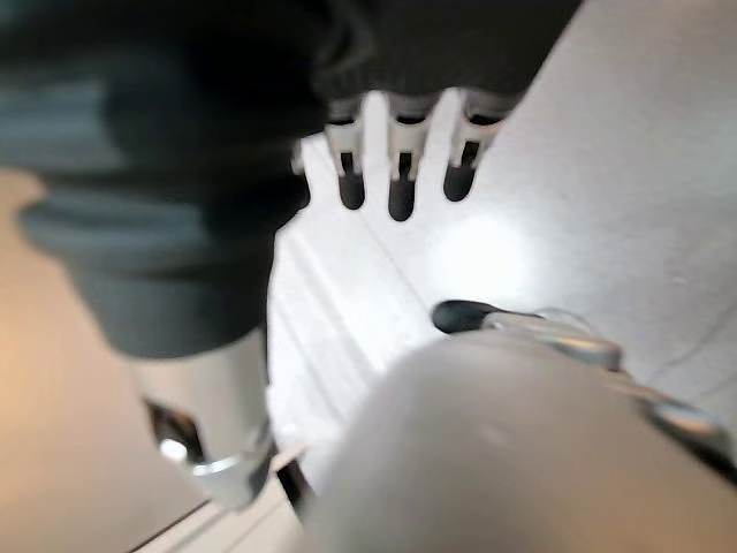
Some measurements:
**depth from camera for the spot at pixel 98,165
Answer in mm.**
71 mm

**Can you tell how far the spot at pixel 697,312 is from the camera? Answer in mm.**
517 mm

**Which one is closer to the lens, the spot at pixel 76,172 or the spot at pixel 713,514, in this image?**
the spot at pixel 76,172

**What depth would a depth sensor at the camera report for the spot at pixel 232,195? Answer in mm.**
87 mm

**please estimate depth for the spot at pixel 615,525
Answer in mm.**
106 mm

